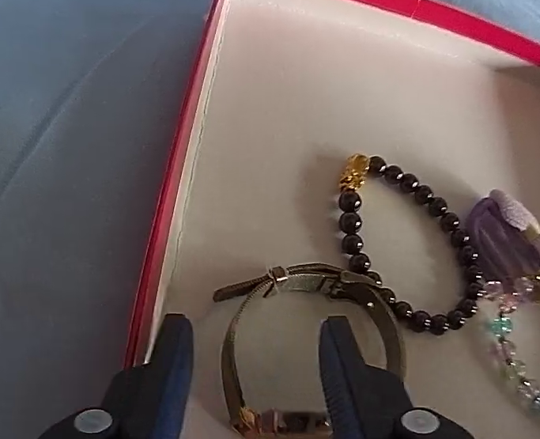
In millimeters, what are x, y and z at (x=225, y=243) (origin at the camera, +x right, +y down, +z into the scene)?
(-15, 8, 162)

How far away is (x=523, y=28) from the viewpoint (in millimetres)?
262

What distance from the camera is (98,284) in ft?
0.466

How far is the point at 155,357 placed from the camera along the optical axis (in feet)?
0.329

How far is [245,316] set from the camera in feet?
0.497

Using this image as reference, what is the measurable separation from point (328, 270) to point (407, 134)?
8.3 cm

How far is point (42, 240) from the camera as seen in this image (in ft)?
0.470

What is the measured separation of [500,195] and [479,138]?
44 millimetres

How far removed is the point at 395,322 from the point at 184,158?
0.089 m

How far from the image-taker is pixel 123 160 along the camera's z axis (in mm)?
164

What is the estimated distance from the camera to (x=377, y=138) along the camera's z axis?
20.0 centimetres

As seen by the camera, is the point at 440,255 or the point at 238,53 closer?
the point at 440,255

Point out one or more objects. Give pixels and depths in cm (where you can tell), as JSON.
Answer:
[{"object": "purple bow", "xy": [511, 232], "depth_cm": 18.2}, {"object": "red box", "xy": [158, 256], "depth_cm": 13.2}, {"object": "bronze mesh watch", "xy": [316, 293]}, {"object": "dark bead bracelet", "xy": [402, 240]}]

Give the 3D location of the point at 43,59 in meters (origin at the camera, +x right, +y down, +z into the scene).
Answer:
(-0.098, -0.069, 0.187)

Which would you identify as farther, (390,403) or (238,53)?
(238,53)

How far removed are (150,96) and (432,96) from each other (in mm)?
132

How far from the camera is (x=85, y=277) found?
0.142 meters

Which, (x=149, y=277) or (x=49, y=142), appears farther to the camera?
(x=49, y=142)
